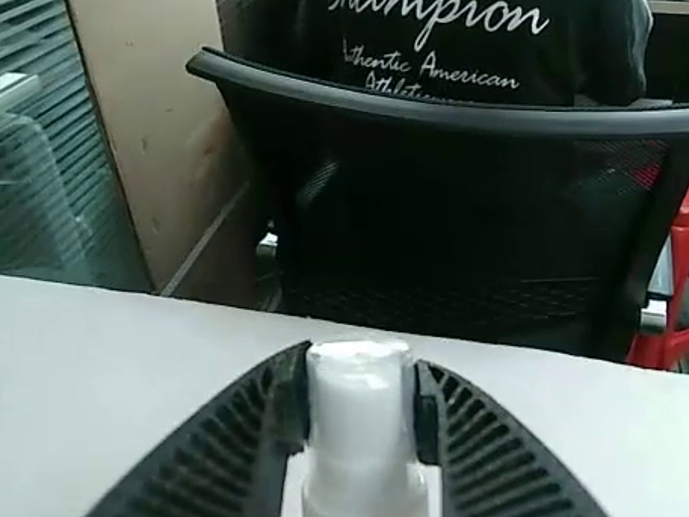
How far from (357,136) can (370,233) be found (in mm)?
137

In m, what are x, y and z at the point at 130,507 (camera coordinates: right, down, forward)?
(-0.027, 0.032, 0.089)

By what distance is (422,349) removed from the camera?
0.569 m

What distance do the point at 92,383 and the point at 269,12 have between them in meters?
1.347

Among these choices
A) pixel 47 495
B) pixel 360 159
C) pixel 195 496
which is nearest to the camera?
pixel 195 496

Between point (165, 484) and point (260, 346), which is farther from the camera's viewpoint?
point (260, 346)

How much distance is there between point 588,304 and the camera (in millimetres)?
785

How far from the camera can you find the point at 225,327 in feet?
1.987

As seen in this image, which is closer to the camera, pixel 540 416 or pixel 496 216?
pixel 540 416

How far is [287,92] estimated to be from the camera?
2.178 ft

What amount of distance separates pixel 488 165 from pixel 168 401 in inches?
14.66

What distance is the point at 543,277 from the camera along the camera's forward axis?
2.527 ft

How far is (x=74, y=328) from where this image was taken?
0.623 meters

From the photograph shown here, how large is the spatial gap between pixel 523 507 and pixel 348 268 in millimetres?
740

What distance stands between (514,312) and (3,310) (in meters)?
0.537

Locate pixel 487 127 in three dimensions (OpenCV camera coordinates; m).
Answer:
(0.130, -0.119, 0.612)

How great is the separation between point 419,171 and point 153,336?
1.002 feet

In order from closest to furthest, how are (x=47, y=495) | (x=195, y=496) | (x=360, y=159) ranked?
(x=195, y=496), (x=47, y=495), (x=360, y=159)

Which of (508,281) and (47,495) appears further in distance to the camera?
(508,281)

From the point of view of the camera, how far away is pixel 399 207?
2.467ft

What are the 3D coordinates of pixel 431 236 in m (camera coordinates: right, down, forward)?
(0.098, -0.025, 0.765)

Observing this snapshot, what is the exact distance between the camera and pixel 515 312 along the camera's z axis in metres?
0.804

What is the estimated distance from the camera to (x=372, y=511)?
0.132 m
